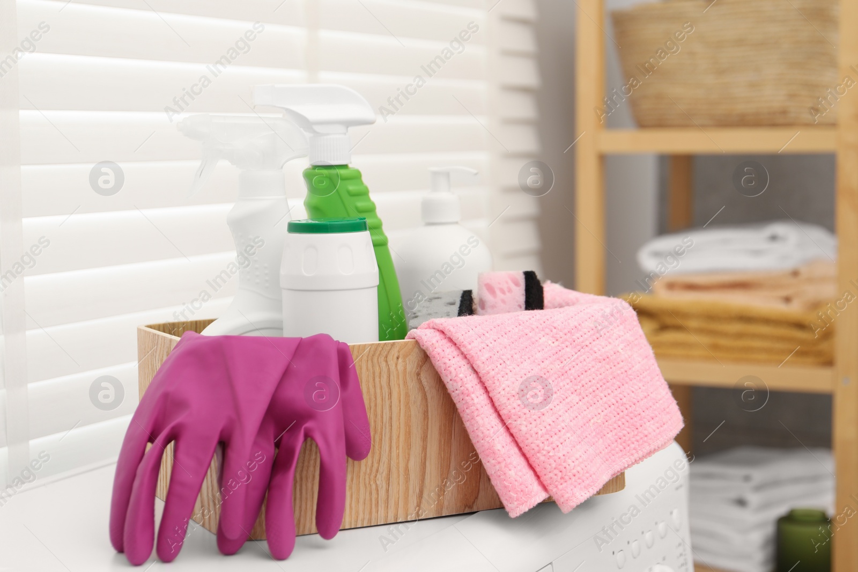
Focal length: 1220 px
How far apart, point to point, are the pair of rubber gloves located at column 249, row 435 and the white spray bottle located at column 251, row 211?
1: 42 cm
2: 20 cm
2

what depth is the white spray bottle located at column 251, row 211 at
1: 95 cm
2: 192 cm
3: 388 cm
1

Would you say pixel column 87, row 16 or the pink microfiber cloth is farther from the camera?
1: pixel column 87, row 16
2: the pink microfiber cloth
1

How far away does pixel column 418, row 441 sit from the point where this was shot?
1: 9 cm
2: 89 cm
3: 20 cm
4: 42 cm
2

